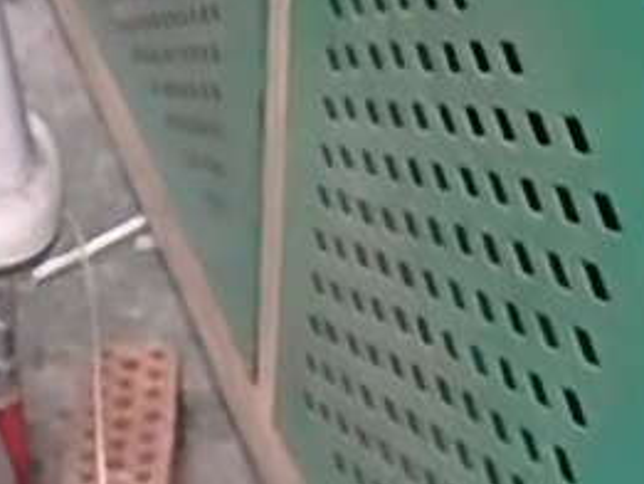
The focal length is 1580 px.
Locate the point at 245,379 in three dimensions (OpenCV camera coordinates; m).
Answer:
(-0.071, 0.128, 1.471)

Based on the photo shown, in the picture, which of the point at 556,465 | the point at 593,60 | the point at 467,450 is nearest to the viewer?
the point at 593,60

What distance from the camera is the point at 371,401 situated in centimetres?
113.9

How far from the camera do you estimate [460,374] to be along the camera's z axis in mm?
975

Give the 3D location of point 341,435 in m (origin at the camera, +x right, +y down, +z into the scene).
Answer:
(0.015, 0.149, 1.213)

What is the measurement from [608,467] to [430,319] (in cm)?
23.9

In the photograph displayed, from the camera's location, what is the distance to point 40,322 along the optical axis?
1.84 metres

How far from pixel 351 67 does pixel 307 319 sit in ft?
0.84

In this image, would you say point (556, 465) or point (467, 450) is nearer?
point (556, 465)

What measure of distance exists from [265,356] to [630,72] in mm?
746

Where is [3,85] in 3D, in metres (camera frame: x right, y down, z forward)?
(-0.273, -0.135, 1.354)

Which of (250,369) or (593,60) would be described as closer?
(593,60)

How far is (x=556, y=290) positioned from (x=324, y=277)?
1.330 feet

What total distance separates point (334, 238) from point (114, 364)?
0.56 meters

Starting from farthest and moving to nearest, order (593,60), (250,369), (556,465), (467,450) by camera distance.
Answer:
(250,369)
(467,450)
(556,465)
(593,60)

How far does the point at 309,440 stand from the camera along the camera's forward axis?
4.221 feet

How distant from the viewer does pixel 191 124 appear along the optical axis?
1503 mm

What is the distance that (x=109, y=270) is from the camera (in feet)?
6.48

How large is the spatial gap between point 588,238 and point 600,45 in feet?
0.32

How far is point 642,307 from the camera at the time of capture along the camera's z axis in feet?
2.38

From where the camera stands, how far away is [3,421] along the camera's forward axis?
141.8 centimetres

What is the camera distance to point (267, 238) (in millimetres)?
1336
